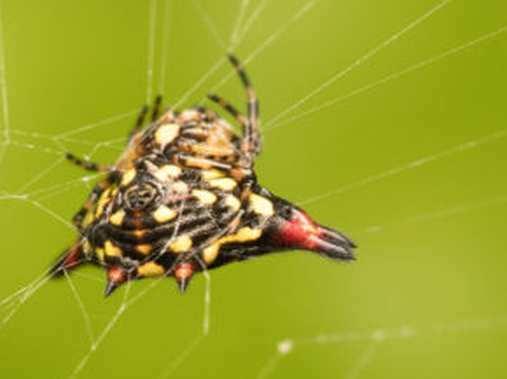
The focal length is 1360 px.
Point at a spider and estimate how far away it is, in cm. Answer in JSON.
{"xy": [187, 201], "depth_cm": 5.2}
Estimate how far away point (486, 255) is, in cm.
6.1
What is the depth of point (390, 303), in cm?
6.1
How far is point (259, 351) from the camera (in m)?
0.060
